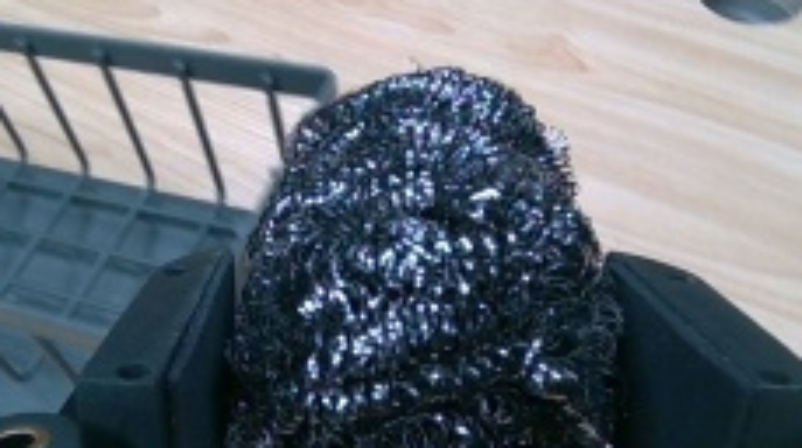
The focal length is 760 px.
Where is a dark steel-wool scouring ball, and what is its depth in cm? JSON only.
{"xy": [425, 327], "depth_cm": 7.5}
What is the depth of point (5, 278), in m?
0.254
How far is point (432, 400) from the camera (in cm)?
7.5
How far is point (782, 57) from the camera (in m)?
0.338
